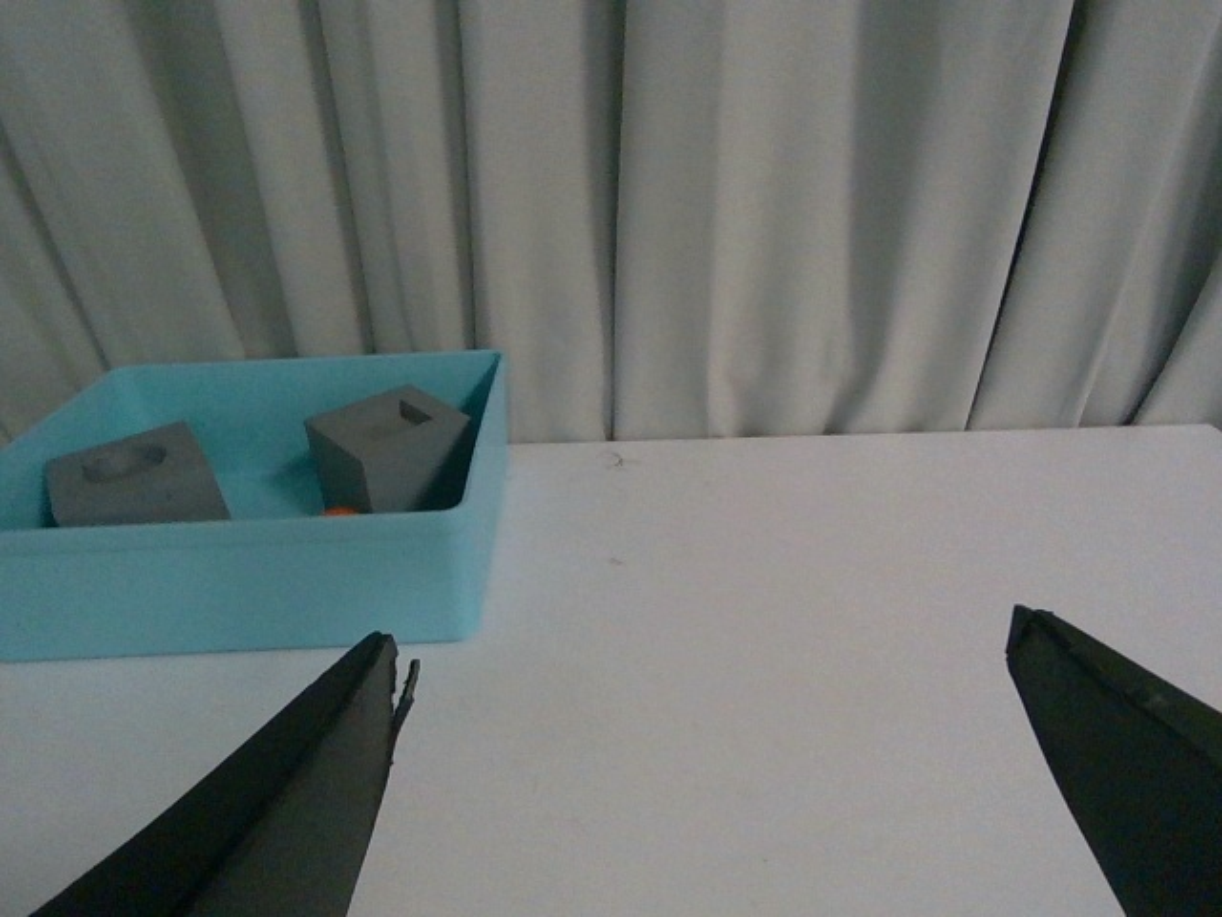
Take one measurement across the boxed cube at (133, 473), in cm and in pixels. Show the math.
Actual size ~ 10.8 cm
Edges: (46, 478), (210, 470)
Apparent size = sqrt((210 - 46)**2 + (478 - 470)**2) = 164 px
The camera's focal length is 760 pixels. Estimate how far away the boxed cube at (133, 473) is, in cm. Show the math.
Distance = focal length * actual size / apparent size = 760 * 10.8 / 164 = 50.0 cm
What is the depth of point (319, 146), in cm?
56.4
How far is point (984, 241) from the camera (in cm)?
60.8
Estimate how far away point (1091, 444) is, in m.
0.709
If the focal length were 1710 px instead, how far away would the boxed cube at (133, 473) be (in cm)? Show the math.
Distance = focal length * actual size / apparent size = 1710 * 10.8 / 164 = 112.6 cm
